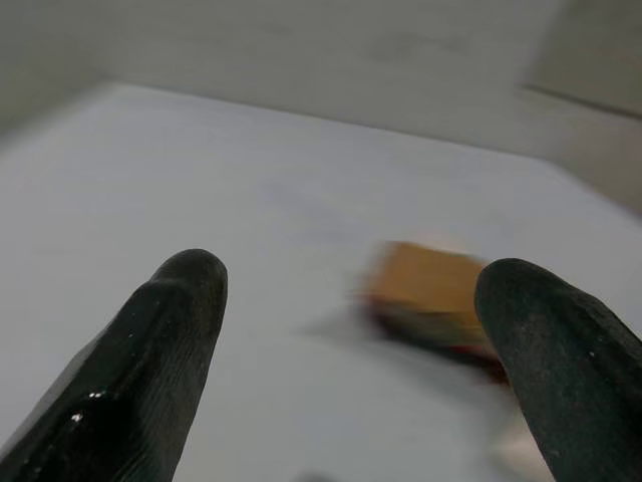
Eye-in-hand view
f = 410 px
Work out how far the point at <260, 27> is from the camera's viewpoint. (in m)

about 0.808 metres

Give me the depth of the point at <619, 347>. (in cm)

about 6.3 centimetres

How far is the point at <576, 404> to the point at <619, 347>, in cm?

about 1.2 centimetres

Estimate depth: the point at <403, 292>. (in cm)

about 22.2 centimetres

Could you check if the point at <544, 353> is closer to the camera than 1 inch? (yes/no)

no

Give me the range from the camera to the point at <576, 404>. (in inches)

about 2.7 inches

